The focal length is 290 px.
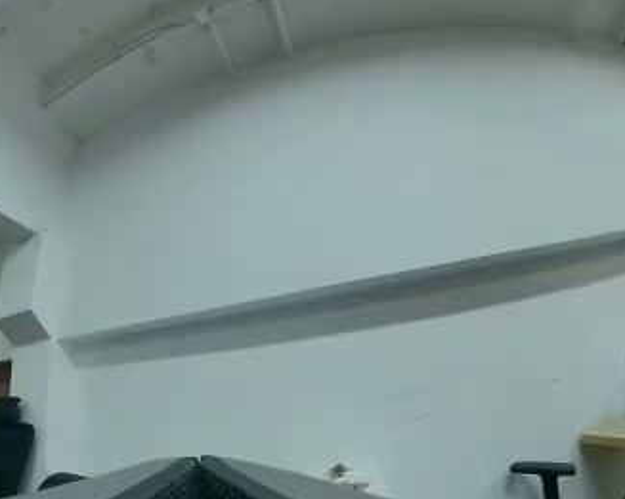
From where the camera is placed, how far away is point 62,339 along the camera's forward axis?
1.06 meters

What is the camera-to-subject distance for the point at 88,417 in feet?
3.29

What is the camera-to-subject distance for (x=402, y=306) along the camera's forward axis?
1223 mm

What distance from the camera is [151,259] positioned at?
1.24 meters

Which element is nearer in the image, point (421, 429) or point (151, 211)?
point (421, 429)

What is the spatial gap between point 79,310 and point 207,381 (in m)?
0.81

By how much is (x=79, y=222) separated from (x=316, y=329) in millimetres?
1572

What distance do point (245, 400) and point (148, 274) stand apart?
744mm

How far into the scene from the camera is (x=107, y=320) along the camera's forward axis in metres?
1.10

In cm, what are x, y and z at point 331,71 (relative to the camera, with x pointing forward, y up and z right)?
(174.0, 105.6, 16.9)

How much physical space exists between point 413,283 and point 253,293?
26.32 inches

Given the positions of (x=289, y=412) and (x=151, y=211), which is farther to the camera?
(x=151, y=211)

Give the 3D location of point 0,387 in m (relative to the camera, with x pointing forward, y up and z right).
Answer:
(1.060, -0.898, -2.126)

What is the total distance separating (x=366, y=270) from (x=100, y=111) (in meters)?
2.15

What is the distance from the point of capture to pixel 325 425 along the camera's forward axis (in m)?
1.01

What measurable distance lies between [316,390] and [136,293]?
3.026 feet

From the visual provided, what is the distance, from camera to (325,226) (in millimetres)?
1232

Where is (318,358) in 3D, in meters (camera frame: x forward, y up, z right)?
(1.139, -0.430, 0.040)

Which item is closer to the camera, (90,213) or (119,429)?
(119,429)

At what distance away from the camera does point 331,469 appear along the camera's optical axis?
36.67 inches

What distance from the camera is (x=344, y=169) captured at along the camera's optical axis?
136.4 cm
